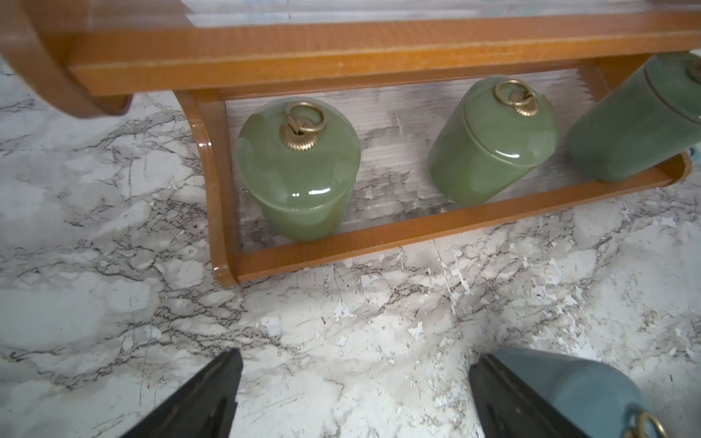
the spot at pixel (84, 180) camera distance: 0.216 m
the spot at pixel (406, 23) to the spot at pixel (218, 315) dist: 0.220 m
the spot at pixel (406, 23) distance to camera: 0.096 m
